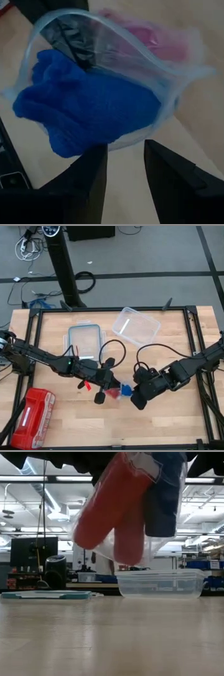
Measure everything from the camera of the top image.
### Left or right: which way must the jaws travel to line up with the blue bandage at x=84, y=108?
left

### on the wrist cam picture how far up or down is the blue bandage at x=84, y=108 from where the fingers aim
up by 0.021 metres

